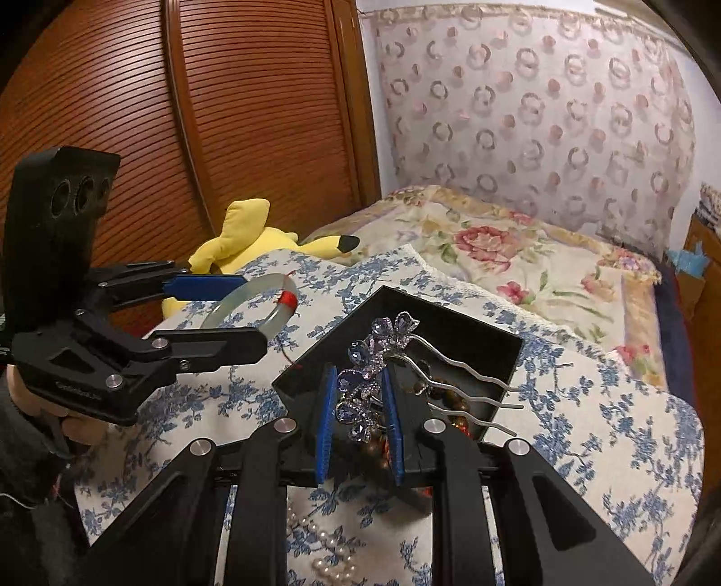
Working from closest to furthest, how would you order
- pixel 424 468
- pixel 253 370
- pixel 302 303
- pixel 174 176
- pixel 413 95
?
pixel 424 468 < pixel 253 370 < pixel 302 303 < pixel 174 176 < pixel 413 95

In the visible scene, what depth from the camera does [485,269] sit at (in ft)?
2.64

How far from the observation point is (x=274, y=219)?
3.203ft

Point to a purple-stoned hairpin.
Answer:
[361,383]

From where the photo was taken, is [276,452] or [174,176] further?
[174,176]

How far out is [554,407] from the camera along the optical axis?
17.8 centimetres

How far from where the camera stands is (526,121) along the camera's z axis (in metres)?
1.24

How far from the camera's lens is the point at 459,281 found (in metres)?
0.73

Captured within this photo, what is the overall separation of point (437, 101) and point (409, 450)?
2132 mm

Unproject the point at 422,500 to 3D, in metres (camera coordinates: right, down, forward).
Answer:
(0.037, 0.117, 0.133)

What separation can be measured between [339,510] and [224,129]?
968 mm

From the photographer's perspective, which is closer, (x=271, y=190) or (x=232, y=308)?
(x=232, y=308)

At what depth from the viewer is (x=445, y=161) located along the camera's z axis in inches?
70.35

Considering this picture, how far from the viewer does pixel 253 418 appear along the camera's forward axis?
0.22 metres

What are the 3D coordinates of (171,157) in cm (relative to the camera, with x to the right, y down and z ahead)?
(-57.0, -44.5, 61.5)

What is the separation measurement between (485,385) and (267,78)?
3.545 ft

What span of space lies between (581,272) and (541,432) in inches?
34.28

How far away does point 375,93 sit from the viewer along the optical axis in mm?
1697
